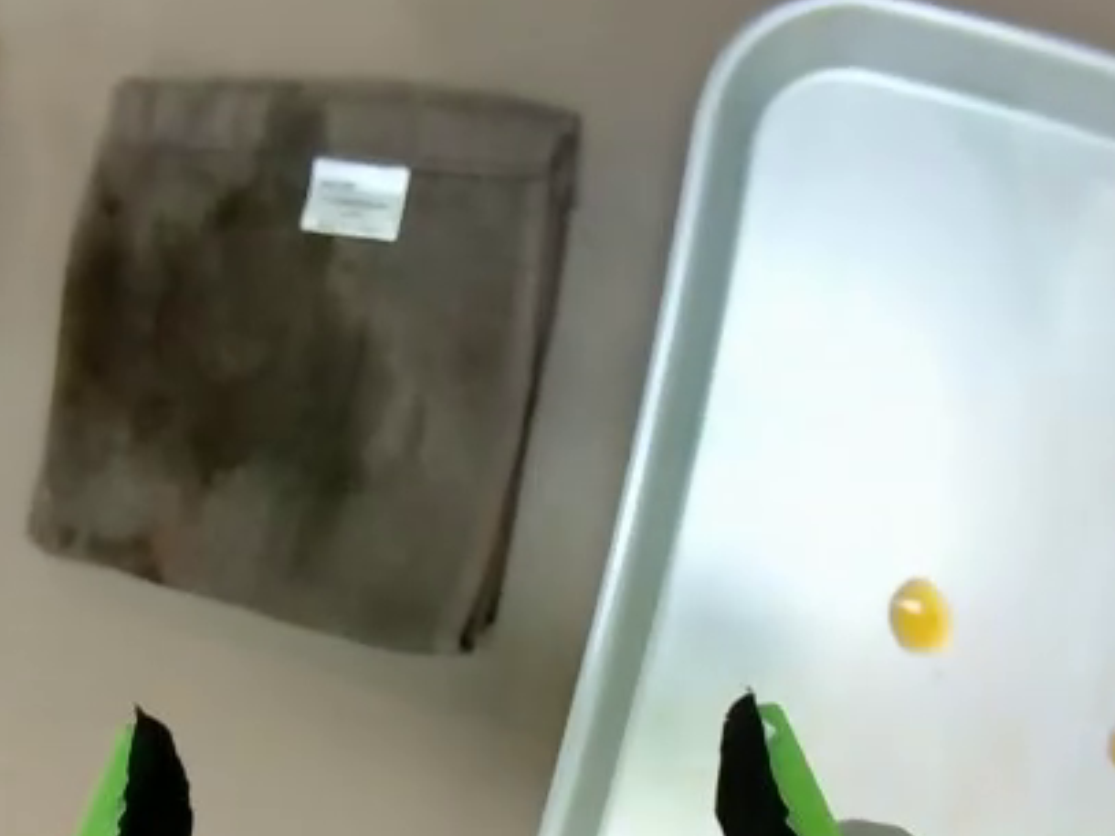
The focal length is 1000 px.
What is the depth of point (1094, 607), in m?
0.249
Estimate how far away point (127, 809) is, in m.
0.118
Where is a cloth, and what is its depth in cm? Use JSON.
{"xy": [305, 390], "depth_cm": 30.6}
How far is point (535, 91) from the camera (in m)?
0.298
